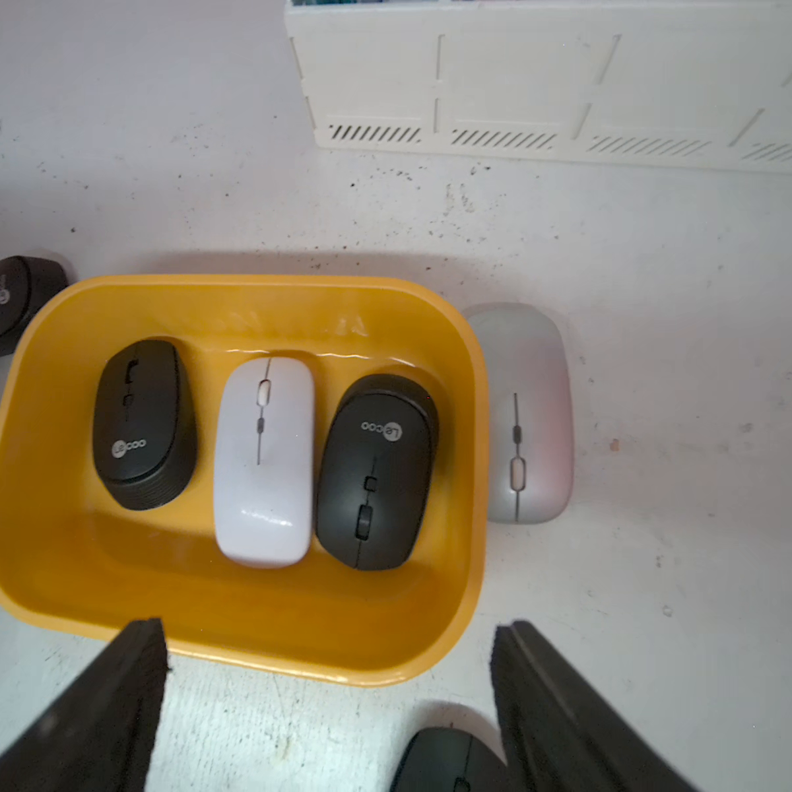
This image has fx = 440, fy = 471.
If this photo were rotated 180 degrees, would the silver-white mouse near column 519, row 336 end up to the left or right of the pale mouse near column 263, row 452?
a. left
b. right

a

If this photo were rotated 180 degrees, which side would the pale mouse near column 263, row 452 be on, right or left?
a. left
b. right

b

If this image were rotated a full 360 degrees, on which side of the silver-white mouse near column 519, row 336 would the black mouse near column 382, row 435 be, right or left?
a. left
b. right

a

